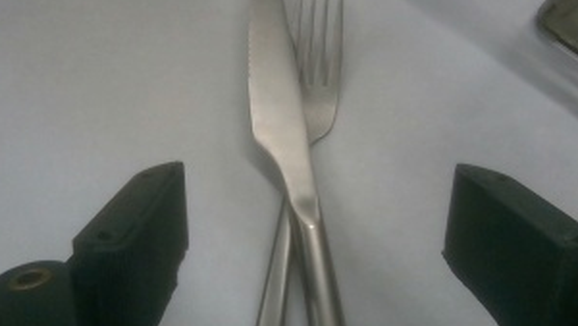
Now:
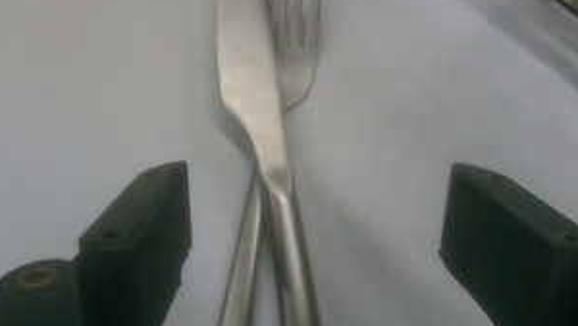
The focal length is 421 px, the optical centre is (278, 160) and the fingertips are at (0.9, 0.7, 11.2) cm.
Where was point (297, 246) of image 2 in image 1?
[324, 269]
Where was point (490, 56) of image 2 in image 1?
[500, 93]
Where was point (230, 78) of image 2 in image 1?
[260, 115]
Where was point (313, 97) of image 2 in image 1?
[336, 131]
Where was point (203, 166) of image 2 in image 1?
[234, 195]
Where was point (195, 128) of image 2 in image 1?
[226, 160]
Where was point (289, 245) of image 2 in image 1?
[317, 268]
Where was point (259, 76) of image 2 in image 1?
[287, 113]
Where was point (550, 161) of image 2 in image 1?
[561, 189]
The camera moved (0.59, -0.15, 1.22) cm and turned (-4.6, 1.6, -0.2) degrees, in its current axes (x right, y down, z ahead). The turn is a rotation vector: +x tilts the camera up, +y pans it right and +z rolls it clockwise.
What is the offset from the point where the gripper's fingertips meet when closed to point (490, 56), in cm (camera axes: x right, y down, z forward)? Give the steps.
In image 1: (500, 93)
Lens distortion: small
Without the rotation = (500, 93) rotated by (4.6, -1.6, 0.2) degrees = (489, 60)
Disparity in y = 60 - 56 = 4 px, too small to triangulate
Depth ≈ 15.8 cm
Right of the camera = (x - centre x) * depth / focal length = (490 - 278) * 15.8 / 421 = 8.0 cm
Down from the camera = (y - centre y) * depth / focal length = (56 - 160) * 15.8 / 421 = -3.9 cm
Offset = (right, down, depth) - fingertips = (8.0, -3.9, 15.8) - (0.9, 0.7, 11.2) = (7.1, -4.6, 4.6) cm
Would the fingertips close on that exact spot? no
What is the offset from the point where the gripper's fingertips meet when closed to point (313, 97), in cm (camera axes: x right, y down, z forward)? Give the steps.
In image 1: (336, 131)
Lens distortion: small
Without the rotation = (336, 131) rotated by (4.6, -1.6, 0.2) degrees = (325, 97)
Disparity in x = 325 - 313 = 12 px
Pixels from centre = 325 - 278 = 47 px
Depth = (focal length * move right - pixels from centre * move ahead) / disparity = (421 * 0.59 - 47 * 1.22) / 12 = (248.39 - 57.34) / 12 = 191.05 / 12 = 15.9 cm
Right of the camera = (x - centre x) * depth / focal length = (313 - 278) * 15.9 / 421 = 1.3 cm
Down from the camera = (y - centre y) * depth / focal length = (97 - 160) * 15.9 / 421 = -2.4 cm
Offset = (right, down, depth) - fingertips = (1.3, -2.4, 15.9) - (0.9, 0.7, 11.2) = (0.4, -3.1, 4.7) cm
Would the fingertips close on that exact spot? no
